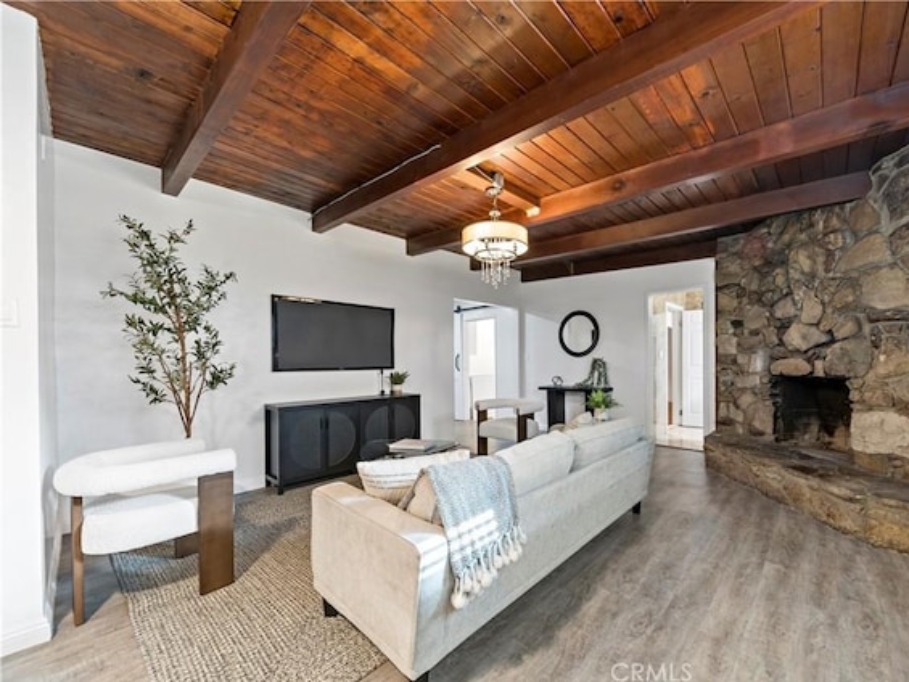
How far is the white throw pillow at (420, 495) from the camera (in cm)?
160.4
